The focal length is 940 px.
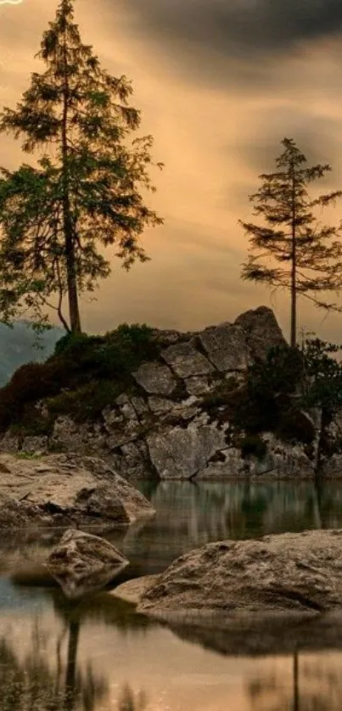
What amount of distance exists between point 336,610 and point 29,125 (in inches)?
1782

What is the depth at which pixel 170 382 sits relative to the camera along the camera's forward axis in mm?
43312

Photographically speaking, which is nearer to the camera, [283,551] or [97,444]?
[283,551]

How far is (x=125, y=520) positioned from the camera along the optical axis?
18406mm

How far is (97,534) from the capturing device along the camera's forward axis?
1617cm

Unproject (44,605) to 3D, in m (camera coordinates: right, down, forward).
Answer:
(-1.27, 2.51, 9.43)

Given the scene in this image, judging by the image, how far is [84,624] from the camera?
28.0 feet

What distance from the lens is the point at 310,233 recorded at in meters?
57.3

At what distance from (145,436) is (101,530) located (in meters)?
23.4

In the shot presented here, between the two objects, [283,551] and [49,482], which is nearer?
[283,551]

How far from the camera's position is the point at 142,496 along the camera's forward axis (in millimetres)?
21156

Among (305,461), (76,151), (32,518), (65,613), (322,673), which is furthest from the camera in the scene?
(76,151)

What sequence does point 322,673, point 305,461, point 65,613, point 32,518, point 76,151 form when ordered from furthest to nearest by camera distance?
point 76,151 → point 305,461 → point 32,518 → point 65,613 → point 322,673

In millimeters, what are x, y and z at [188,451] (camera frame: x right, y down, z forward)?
(733, 3961, 38656)

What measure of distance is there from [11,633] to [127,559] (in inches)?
188

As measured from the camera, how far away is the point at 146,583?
10.5 meters

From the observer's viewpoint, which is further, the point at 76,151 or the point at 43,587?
the point at 76,151

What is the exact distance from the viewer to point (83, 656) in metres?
7.28

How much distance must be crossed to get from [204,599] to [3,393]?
121ft

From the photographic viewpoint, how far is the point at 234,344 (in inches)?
1804

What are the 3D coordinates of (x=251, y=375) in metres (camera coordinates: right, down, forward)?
(3.70, 0.91, 43.09)

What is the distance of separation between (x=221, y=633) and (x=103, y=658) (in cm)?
130

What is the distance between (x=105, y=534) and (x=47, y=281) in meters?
34.0
